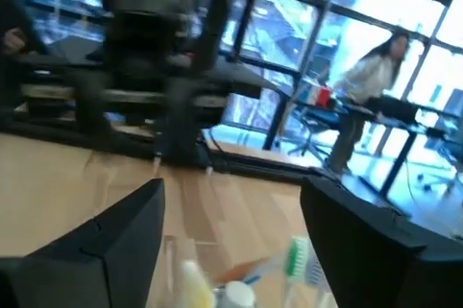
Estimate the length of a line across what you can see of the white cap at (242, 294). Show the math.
Physical size ≈ 2.2 cm
Edge pixels: (224, 294), (255, 294)
Size in pixels = 255 - 224 = 31 px
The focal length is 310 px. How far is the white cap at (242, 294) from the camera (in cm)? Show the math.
Depth = focal length · physical size / size in pixels = 310 · 2.2 / 31 = 22.0 cm
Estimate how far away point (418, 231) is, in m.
0.066
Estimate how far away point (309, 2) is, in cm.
340.8
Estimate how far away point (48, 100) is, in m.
0.255
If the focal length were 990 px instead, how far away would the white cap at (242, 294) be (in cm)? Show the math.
Depth = focal length · physical size / size in pixels = 990 · 2.2 / 31 = 70.3 cm
